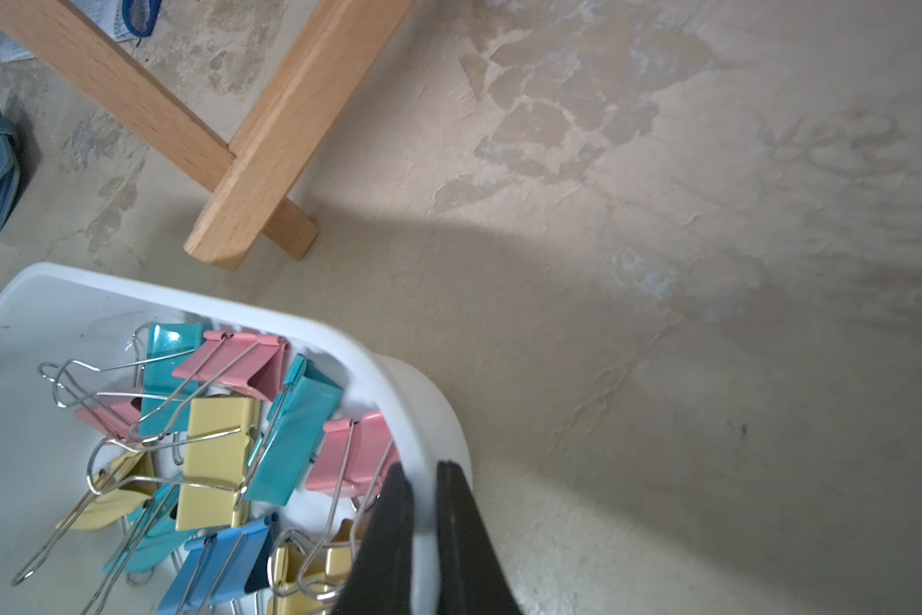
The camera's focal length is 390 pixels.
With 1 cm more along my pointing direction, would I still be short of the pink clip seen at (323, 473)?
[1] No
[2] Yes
2

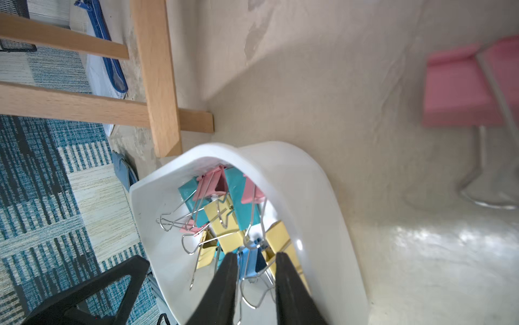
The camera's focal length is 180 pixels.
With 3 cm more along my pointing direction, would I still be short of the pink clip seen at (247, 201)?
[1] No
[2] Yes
2

